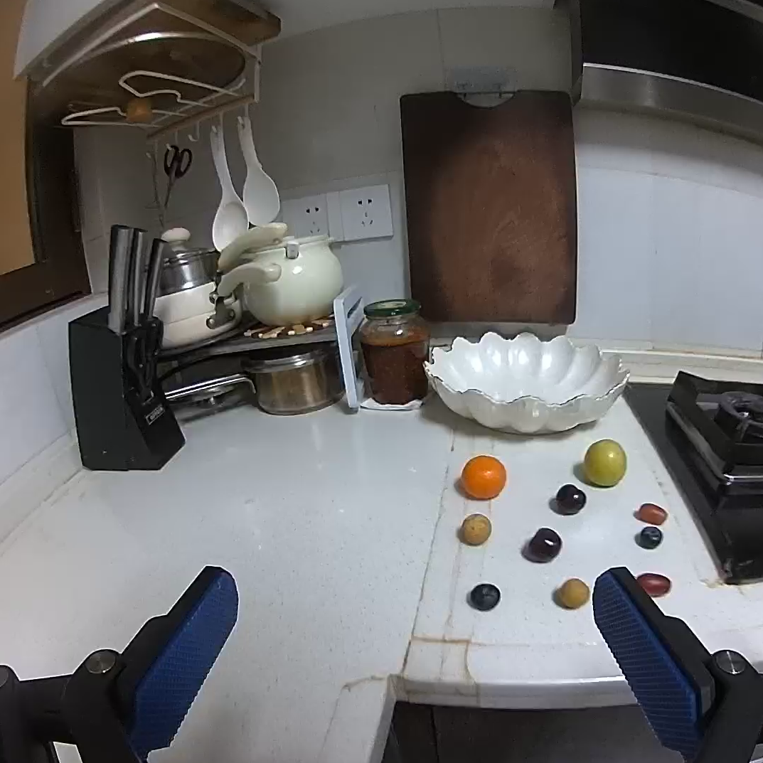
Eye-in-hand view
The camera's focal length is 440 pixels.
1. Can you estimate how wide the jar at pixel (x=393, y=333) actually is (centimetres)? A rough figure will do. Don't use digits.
Nine centimetres
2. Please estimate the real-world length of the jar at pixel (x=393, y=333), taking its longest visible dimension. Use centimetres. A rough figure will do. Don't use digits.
Fifteen centimetres
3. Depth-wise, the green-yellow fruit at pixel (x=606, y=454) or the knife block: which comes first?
The green-yellow fruit
